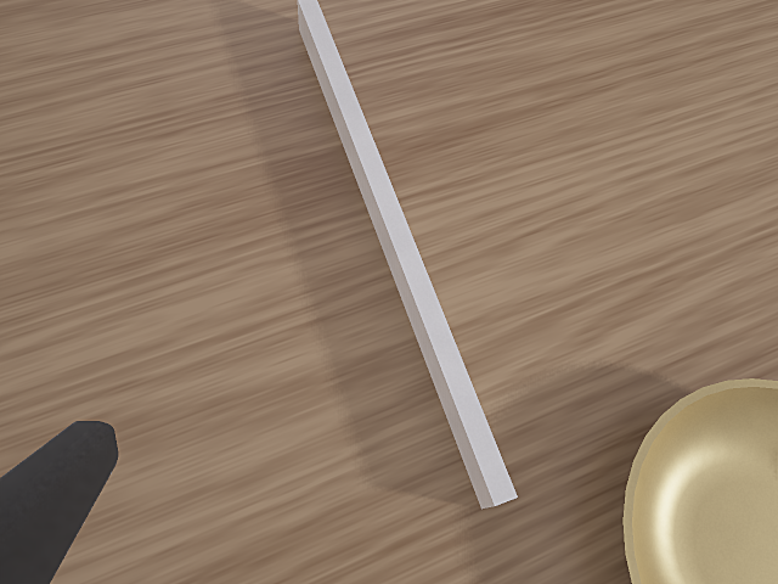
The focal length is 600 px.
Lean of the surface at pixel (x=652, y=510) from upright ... 55°
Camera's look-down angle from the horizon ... 67°
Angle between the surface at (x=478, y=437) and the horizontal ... 0°
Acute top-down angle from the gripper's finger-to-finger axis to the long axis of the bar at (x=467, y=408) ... 70°
